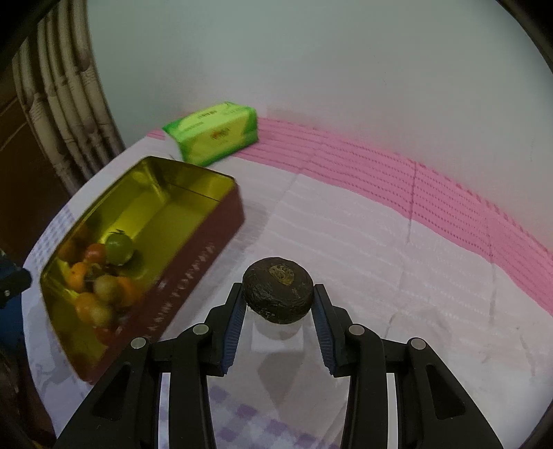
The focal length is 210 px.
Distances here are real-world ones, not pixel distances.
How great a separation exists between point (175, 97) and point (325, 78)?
0.438 metres

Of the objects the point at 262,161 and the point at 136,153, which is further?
the point at 136,153

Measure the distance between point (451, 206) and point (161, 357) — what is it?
356 millimetres

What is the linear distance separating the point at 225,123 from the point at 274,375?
12.18 inches

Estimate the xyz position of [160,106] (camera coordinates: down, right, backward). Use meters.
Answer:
(-0.415, -0.380, -0.524)

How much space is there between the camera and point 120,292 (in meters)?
0.137

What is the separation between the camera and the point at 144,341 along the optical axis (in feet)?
0.212

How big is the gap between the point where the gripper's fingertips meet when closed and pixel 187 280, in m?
0.086

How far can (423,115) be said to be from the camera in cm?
23.4

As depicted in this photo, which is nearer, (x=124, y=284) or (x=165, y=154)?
(x=124, y=284)

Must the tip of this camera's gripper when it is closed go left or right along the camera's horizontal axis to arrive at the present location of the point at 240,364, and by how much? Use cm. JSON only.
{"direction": "left", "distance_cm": 3.0}

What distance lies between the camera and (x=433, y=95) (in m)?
0.200

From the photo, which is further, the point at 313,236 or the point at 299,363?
the point at 313,236

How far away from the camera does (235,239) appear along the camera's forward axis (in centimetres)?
21.5

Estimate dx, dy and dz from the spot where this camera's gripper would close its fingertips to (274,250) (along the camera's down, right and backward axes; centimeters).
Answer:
(-2.1, -0.4, -7.6)

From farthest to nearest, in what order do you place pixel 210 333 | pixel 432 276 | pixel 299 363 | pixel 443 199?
1. pixel 443 199
2. pixel 432 276
3. pixel 299 363
4. pixel 210 333

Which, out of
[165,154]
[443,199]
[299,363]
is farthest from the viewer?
[165,154]

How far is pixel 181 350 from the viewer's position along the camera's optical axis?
0.063 m

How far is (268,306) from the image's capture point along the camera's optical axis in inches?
3.85

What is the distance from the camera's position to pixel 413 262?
0.189 metres

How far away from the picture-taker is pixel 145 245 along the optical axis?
0.699ft

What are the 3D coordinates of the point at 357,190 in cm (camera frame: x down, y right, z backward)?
(-5.6, 10.1, -25.3)

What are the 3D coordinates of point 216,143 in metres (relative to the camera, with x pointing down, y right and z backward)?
(-0.133, -0.089, -0.284)

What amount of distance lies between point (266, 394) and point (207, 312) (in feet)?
0.281

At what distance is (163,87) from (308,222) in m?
0.603

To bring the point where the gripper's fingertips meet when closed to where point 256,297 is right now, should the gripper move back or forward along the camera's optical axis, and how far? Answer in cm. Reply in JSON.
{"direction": "back", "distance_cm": 2.9}

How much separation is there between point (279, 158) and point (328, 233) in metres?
0.150
